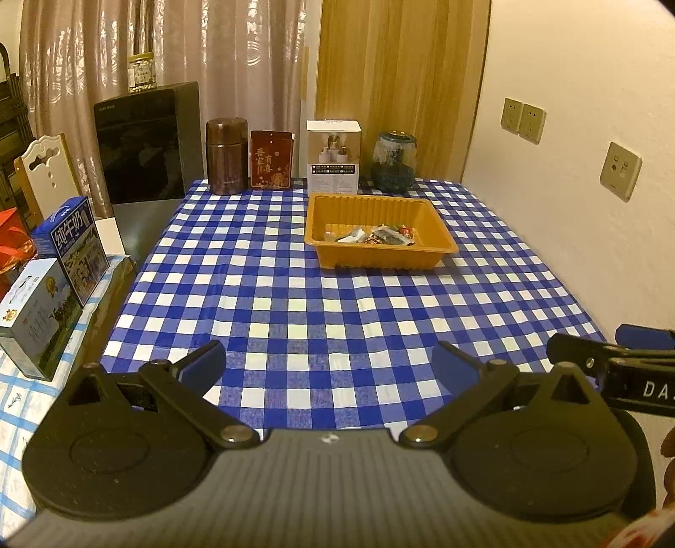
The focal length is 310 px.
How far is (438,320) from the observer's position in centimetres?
47.8

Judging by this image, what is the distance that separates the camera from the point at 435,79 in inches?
30.64

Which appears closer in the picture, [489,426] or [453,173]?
[489,426]

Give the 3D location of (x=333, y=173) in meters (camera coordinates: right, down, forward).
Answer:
(0.011, -0.240, 0.789)

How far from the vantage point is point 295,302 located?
499 mm

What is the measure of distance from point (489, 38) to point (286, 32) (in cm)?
105.7

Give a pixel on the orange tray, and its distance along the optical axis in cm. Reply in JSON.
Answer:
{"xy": [379, 258], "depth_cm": 55.8}

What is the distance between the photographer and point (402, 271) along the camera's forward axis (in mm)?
580

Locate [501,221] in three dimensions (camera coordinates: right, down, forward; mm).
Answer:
(482, -125, 780)

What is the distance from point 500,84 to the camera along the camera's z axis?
703 mm

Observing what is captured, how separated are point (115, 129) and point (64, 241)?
400mm

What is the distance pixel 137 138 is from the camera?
82.4cm

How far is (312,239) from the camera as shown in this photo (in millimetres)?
532

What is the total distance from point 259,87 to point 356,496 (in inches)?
69.57

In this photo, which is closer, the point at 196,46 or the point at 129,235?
the point at 129,235

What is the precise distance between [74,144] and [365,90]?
6.004 feet

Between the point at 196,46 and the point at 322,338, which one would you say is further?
the point at 196,46

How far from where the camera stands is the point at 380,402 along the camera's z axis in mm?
357
